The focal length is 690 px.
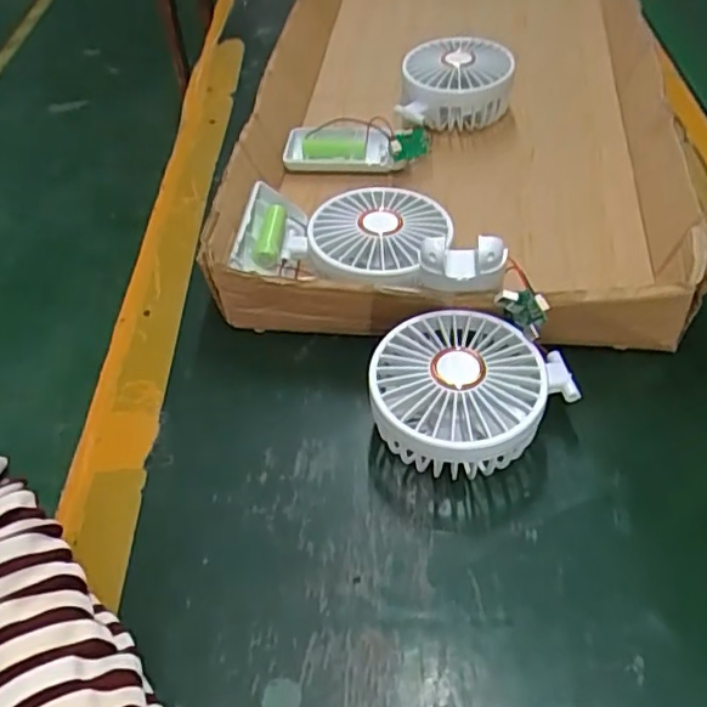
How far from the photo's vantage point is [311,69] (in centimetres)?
60.7

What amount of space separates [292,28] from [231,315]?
294 millimetres

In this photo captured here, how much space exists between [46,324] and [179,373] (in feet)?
4.459

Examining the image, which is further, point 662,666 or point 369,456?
point 369,456

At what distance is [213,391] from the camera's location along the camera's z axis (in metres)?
0.403

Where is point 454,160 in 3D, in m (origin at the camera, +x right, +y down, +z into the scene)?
(0.078, -0.149, 0.535)

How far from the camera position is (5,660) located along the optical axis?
0.792ft

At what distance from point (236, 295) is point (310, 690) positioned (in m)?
0.216

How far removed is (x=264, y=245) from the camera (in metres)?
0.444

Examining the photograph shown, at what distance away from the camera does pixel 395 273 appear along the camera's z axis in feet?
1.291

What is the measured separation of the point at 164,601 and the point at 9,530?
3.19 inches

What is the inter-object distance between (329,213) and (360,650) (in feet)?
0.829

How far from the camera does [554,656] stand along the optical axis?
293mm

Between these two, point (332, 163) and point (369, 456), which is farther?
point (332, 163)

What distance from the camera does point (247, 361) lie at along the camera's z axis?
0.418 meters

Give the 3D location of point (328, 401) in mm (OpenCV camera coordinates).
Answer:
(-14, 27, 390)

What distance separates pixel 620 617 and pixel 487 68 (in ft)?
1.396

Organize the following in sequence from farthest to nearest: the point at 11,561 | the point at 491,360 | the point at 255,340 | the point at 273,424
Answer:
the point at 255,340 → the point at 273,424 → the point at 491,360 → the point at 11,561

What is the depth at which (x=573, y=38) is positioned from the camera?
65.9 cm

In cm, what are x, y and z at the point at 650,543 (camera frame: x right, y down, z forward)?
(13.8, 8.9, 32.3)

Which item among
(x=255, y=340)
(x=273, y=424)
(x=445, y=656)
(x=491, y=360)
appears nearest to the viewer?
(x=445, y=656)

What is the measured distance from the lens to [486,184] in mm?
508

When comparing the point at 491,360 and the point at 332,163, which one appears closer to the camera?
the point at 491,360
